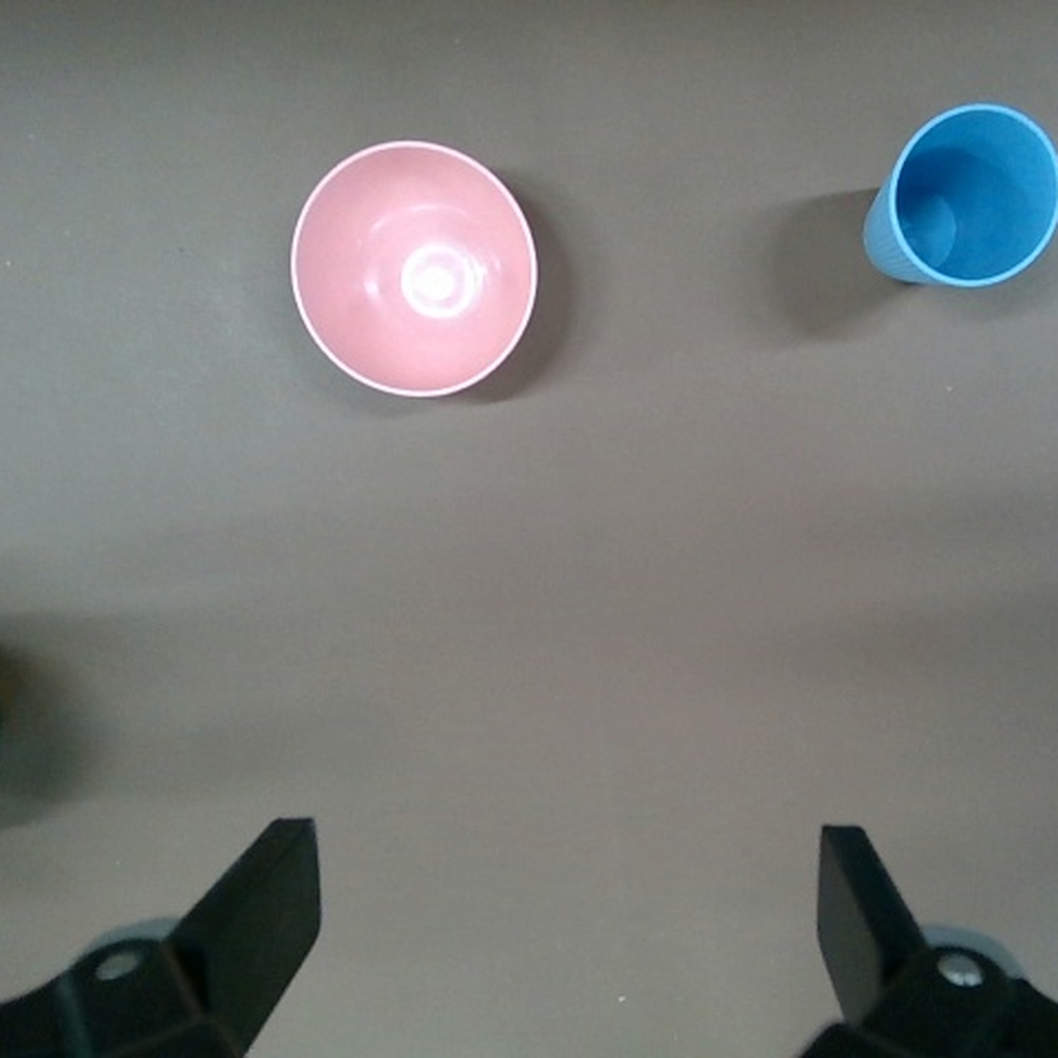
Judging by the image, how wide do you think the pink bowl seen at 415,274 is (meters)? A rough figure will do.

~0.14 meters.

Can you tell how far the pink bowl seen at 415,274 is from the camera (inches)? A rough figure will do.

~20 inches.

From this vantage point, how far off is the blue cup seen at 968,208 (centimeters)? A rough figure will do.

~49 centimeters.

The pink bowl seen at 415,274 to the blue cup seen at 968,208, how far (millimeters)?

~323 millimeters.

